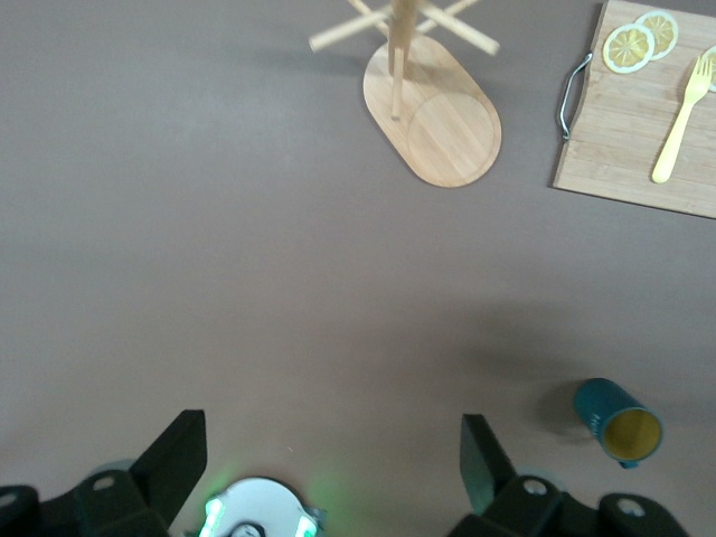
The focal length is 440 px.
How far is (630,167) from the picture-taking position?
58.3 centimetres

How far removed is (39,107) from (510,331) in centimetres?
76.4

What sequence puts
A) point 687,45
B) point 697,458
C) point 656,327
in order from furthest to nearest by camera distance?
point 697,458, point 656,327, point 687,45

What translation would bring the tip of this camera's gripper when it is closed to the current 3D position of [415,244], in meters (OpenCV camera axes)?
(0.089, -0.104, 0.471)

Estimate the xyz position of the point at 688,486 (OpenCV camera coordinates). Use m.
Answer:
(0.531, 0.346, 0.699)

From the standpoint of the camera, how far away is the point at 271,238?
25.36 inches

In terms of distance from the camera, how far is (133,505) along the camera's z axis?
0.320 feet

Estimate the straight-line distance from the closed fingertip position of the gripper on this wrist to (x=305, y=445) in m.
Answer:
0.602

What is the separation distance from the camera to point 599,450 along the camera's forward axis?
69.3cm

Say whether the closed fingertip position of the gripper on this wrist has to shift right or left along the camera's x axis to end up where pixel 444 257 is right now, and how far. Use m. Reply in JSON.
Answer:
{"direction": "right", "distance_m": 0.132}

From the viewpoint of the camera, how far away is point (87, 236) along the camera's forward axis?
65.7cm

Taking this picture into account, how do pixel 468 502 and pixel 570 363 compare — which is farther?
pixel 468 502

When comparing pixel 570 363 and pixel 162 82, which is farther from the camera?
pixel 570 363

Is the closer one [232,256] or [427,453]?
[232,256]

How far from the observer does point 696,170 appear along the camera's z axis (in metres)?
0.580

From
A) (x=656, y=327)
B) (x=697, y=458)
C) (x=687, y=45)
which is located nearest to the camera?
(x=687, y=45)

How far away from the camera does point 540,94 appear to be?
58.4cm

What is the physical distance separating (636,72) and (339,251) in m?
0.458

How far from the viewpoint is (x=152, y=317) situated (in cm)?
68.1

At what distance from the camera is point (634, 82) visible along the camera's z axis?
0.560 metres

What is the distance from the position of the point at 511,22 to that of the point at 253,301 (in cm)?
53.1

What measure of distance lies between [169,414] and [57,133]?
0.465 meters

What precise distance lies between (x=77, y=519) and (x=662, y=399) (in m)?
0.796

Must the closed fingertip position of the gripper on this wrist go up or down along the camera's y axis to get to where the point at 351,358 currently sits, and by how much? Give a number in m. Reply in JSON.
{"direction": "down", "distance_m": 0.071}

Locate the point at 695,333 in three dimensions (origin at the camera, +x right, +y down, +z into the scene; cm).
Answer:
(50.1, 9.1, 64.5)

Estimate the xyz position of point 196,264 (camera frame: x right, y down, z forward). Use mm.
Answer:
(-251, -13, 659)

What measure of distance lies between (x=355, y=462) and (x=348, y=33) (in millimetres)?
628
